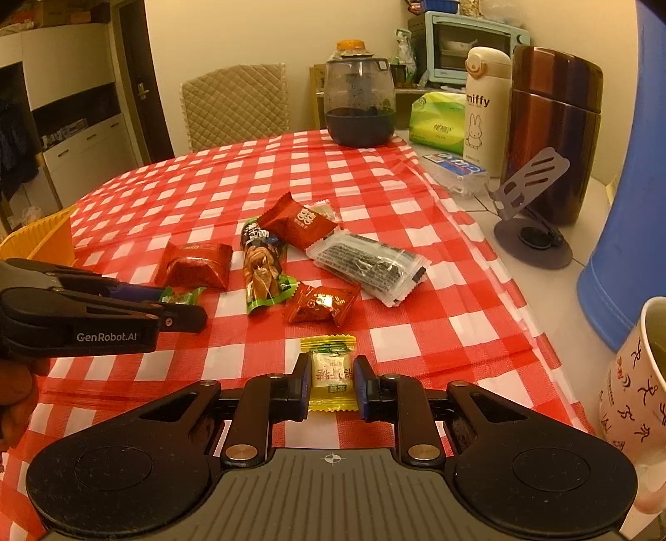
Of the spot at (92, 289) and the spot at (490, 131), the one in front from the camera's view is the spot at (92, 289).
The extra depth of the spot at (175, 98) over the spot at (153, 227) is 80.3 centimeters.
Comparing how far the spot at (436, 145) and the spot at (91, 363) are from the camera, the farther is the spot at (436, 145).
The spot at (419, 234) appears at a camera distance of 27.9 centimeters.
